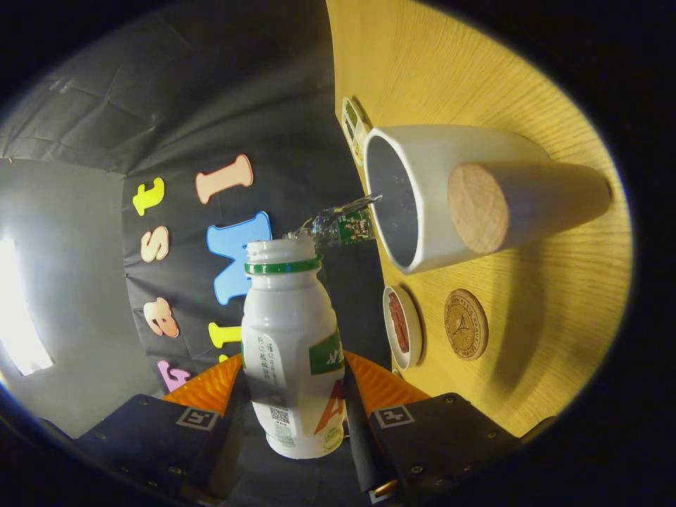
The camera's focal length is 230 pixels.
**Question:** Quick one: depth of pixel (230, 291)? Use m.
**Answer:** The depth is 0.788 m.

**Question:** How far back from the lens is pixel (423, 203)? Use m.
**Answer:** Around 0.082 m.

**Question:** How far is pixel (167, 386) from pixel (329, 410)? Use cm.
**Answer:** Approximately 135.9 cm.

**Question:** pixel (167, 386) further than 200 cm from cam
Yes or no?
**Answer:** no

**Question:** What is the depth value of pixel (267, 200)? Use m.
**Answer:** Maybe 0.805 m.

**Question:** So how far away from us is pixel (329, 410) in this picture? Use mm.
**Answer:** Its depth is about 97 mm.

